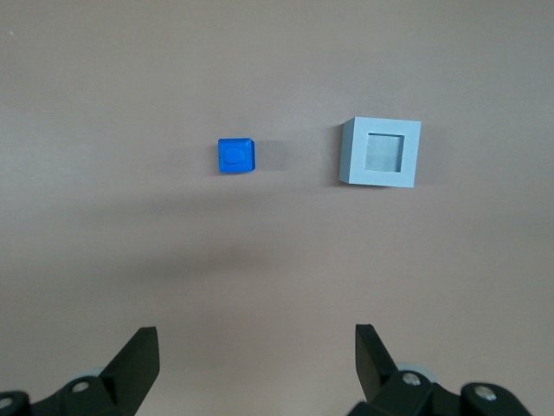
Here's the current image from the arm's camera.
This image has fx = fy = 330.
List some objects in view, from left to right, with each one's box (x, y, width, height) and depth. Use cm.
- small blue cube: [218, 138, 37, 35], 45.1 cm
- light blue square block: [339, 117, 83, 70], 46.3 cm

